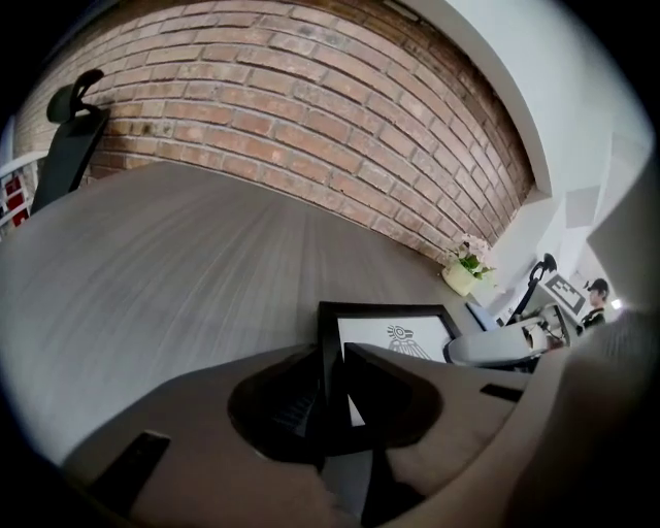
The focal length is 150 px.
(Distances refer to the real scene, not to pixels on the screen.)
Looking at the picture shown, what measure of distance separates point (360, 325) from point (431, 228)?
561mm

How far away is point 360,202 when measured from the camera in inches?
17.55

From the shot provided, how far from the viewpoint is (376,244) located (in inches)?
15.52

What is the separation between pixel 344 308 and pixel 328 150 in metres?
0.403

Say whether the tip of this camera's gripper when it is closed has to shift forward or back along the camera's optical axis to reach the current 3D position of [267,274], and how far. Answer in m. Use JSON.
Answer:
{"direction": "forward", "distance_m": 0.046}

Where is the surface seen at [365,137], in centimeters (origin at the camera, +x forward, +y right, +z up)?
(33.9, 9.3, 33.5)

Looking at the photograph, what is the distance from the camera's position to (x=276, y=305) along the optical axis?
0.436 feet

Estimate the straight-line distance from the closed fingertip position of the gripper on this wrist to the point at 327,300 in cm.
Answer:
5.8

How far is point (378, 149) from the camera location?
35.8 centimetres

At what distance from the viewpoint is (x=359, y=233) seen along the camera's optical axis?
16.01 inches

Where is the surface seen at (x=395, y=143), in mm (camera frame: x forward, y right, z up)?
(350, 181, 335)

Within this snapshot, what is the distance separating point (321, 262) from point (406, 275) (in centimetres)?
21.2

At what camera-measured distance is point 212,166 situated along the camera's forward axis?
0.329m

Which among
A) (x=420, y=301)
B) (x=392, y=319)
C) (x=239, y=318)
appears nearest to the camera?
(x=239, y=318)

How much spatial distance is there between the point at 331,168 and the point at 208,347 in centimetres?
44.3

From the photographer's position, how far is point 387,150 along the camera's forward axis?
360mm

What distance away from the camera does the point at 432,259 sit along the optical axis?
23.89 inches

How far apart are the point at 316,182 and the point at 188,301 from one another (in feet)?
1.327

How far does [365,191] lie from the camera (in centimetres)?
42.6

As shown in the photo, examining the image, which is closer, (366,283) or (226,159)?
(366,283)

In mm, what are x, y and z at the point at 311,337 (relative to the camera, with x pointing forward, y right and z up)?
(123, -15, -62)

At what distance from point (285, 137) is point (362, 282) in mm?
395

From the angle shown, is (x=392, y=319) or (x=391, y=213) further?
(x=391, y=213)

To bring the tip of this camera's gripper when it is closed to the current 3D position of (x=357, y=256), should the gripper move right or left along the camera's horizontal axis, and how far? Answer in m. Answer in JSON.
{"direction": "right", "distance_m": 0.042}

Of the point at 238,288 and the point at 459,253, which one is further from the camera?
the point at 459,253

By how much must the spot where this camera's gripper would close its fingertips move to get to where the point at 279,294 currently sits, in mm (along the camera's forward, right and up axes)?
(35, -56, 24)

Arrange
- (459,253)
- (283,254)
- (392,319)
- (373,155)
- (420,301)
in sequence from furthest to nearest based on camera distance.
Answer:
(459,253), (373,155), (420,301), (283,254), (392,319)
